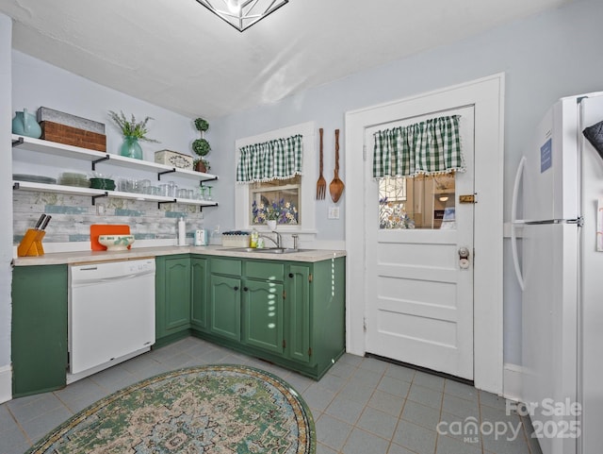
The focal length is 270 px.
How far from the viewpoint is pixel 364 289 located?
2.43 m

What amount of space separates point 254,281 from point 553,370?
6.27 ft

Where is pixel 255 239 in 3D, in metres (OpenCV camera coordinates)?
(-0.51, 0.14, 2.97)

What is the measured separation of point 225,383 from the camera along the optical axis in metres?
2.00

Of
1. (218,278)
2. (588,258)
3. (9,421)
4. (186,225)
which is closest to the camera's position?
(588,258)

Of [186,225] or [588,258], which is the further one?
[186,225]

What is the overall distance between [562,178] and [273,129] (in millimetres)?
2520

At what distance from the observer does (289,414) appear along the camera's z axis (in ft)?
5.50

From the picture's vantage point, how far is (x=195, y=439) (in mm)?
1475

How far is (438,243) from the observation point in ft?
6.98

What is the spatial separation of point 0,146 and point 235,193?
6.42 feet

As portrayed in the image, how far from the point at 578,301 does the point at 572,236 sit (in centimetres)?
26

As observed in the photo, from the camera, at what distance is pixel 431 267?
215cm

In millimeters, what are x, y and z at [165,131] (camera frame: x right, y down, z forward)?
(-1641, -1147, 3244)

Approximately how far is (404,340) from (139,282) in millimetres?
2337

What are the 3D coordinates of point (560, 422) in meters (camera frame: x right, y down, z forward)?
(1.06, 0.80, 1.10)

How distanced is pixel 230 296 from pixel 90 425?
121 centimetres

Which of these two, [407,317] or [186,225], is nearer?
[407,317]

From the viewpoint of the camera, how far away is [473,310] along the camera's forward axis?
6.52ft

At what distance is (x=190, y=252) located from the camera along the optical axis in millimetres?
2801

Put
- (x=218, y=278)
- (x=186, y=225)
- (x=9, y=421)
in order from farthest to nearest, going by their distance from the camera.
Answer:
(x=186, y=225) → (x=218, y=278) → (x=9, y=421)

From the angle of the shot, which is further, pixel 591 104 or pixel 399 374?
pixel 399 374

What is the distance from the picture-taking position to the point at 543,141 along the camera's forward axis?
128 centimetres
